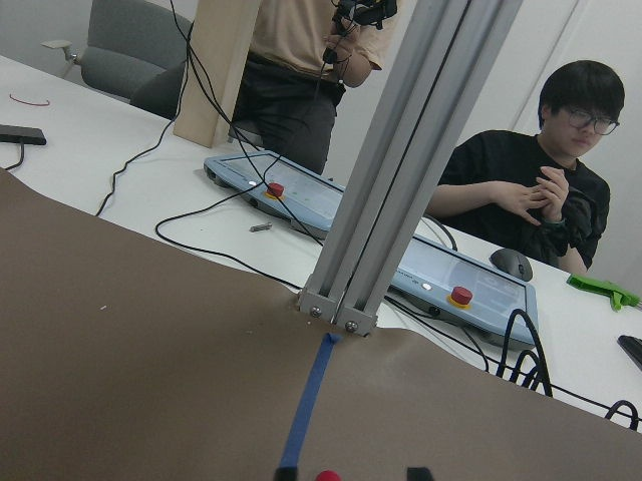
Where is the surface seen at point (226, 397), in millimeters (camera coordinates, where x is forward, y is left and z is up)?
(302, 61, -101)

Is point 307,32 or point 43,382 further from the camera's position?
point 307,32

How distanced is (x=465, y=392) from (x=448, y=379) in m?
0.017

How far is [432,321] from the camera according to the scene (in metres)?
0.689

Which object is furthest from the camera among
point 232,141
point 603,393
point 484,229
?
point 484,229

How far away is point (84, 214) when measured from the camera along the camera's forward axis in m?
0.437

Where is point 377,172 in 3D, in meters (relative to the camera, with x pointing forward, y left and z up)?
(0.346, -0.042, 0.052)

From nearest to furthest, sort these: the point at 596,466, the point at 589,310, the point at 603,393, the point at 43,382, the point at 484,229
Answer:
the point at 43,382
the point at 596,466
the point at 603,393
the point at 589,310
the point at 484,229

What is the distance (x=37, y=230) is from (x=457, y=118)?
1.144 feet

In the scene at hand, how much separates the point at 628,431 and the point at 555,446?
10.7 cm

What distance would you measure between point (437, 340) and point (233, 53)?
2.288 feet

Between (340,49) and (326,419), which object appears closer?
(326,419)

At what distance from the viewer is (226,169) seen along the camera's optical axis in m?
0.871

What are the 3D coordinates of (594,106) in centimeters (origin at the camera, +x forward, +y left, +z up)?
(118.9, -70.1, 34.9)

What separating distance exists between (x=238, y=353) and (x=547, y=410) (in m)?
0.274

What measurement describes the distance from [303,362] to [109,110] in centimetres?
91.1

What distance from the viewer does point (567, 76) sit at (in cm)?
122.3

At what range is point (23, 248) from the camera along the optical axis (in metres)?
0.366

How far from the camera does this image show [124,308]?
343 mm

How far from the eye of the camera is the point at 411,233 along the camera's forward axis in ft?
1.172

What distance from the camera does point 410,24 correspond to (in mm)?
306

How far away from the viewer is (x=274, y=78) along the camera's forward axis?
136.6 cm

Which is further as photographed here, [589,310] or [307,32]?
[307,32]
